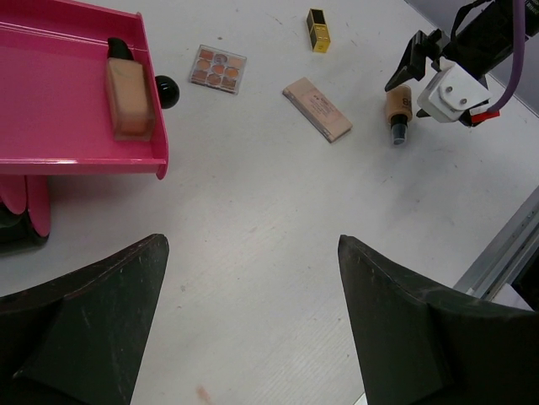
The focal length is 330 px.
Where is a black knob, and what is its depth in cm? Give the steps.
Pixel: (166, 92)
Edges: (166, 76), (171, 106)
Size in pixels = sqrt((171 - 166)^2 + (106 - 76)^2) = 30 px
Actual size ≈ 2.7 cm
Depth = focal length * actual size / size in pixels = 330 * 2.7 / 30 = 29.7 cm
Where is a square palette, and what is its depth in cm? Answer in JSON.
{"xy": [217, 68], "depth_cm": 47.1}
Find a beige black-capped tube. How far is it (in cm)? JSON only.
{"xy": [129, 89], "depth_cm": 28.1}
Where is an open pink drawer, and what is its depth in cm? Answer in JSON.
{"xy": [50, 110], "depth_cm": 27.2}
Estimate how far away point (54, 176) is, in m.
0.370
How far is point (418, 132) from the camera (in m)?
0.508
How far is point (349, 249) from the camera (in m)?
0.131
